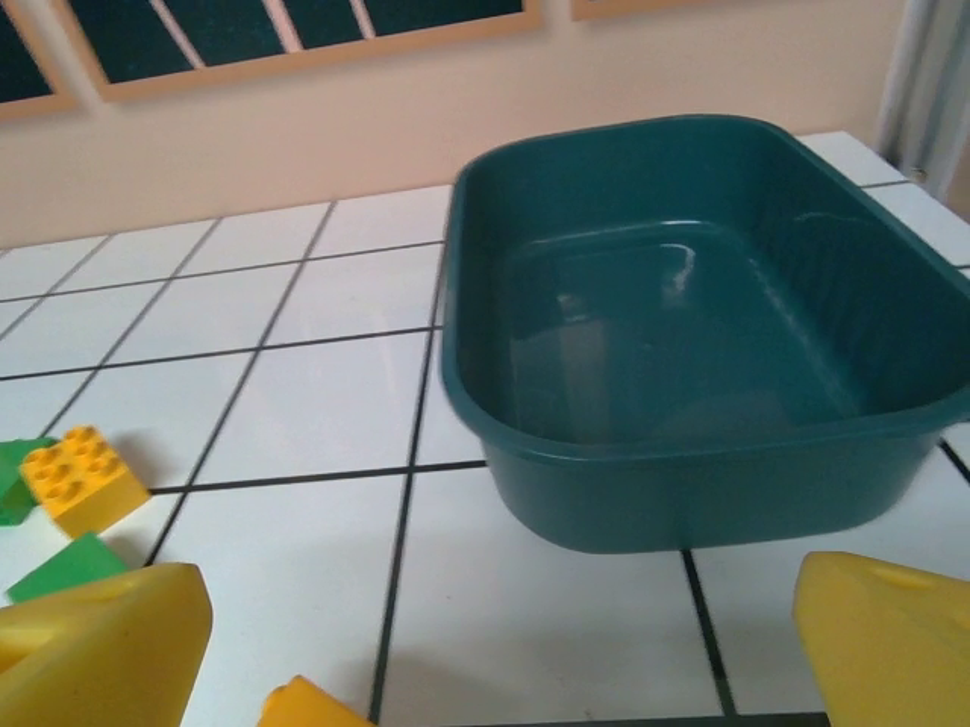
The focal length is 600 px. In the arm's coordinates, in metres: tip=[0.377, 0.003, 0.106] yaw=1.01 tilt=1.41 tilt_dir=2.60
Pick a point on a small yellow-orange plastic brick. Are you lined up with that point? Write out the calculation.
Small yellow-orange plastic brick: at (294, 705)
Spot straight below the gripper: below the picture
Gap right in the picture ≈ -0.060 m
Gap up in the picture ≈ 0.015 m
Picture right, in the arm's axes = (cos(yaw), sin(yaw)) = (cos(1.01), sin(1.01)) = (0.532, 0.847)
Picture up, in the arm's axes = (-sin(yaw), cos(yaw)) = (-0.847, 0.532)
Move = gap right × picture right + gap up × picture up = -0.060 × (0.532, 0.847) + 0.015 × (-0.847, 0.532) = (-0.045, -0.043) m
New position = tip + move = (0.377, 0.003) + (-0.045, -0.043) = (0.332, -0.040) m
Distance to move = √((-0.045)² + (-0.043)²) = 0.062 m
Lined up (within 0.02 m)? 0.062 ≥ 0.02, so no
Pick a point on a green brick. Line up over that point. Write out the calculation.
Green brick: at (85, 561)
Spot straight below the gripper: below the picture
Gap right in the picture ≈ -0.161 m
Gap up in the picture ≈ 0.078 m
Picture right, in the arm's axes = (cos(yaw), sin(yaw)) = (cos(1.01), sin(1.01)) = (0.532, 0.847)
Picture up, in the arm's axes = (-sin(yaw), cos(yaw)) = (-0.847, 0.532)
Move = gap right × picture right + gap up × picture up = -0.161 × (0.532, 0.847) + 0.078 × (-0.847, 0.532) = (-0.152, -0.095) m
New position = tip + move = (0.377, 0.003) + (-0.152, -0.095) = (0.225, -0.092) m
Distance to move = √((-0.152)² + (-0.095)²) = 0.179 m
Already lined up (within 0.02 m)? 0.179 ≥ 0.02, so no
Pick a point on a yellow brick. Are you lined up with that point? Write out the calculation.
Yellow brick: at (79, 477)
Spot straight below the gripper: below the picture
Gap right in the picture ≈ -0.183 m
Gap up in the picture ≈ 0.117 m
Picture right, in the arm's axes = (cos(yaw), sin(yaw)) = (cos(1.01), sin(1.01)) = (0.532, 0.847)
Picture up, in the arm's axes = (-sin(yaw), cos(yaw)) = (-0.847, 0.532)
Move = gap right × picture right + gap up × picture up = -0.183 × (0.532, 0.847) + 0.117 × (-0.847, 0.532) = (-0.196, -0.093) m
New position = tip + move = (0.377, 0.003) + (-0.196, -0.093) = (0.181, -0.090) m
Distance to move = √((-0.196)² + (-0.093)²) = 0.217 m
Lined up (within 0.02 m)? 0.217 ≥ 0.02, so no
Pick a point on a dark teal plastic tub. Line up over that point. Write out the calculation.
Dark teal plastic tub: at (705, 349)
Spot straight below the gripper: below the picture
Gap right in the picture ≈ 0.087 m
Gap up in the picture ≈ 0.172 m
Picture right, in the arm's axes = (cos(yaw), sin(yaw)) = (cos(1.01), sin(1.01)) = (0.532, 0.847)
Picture up, in the arm's axes = (-sin(yaw), cos(yaw)) = (-0.847, 0.532)
Move = gap right × picture right + gap up × picture up = 0.087 × (0.532, 0.847) + 0.172 × (-0.847, 0.532) = (-0.099, 0.165) m
New position = tip + move = (0.377, 0.003) + (-0.099, 0.165) = (0.278, 0.168) m
Distance to move = √((-0.099)² + 0.165²) = 0.192 m
Already lined up (within 0.02 m)? 0.192 ≥ 0.02, so no
